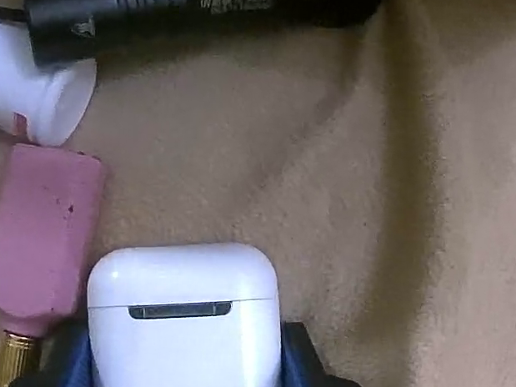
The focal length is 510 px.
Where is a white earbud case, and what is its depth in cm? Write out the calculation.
Position in the image: (185, 321)
Opposite edges: (93, 368), (280, 359)
Size in the image = sqrt((280 - 93)^2 + (368 - 359)^2) = 187 px
Real size ≈ 4.0 cm
Distance from the camera = focal length * real size / size in the image = 510 * 4.0 / 187 = 10.9 cm
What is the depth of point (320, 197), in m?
0.119
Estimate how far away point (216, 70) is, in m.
0.123
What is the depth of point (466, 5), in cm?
11.7
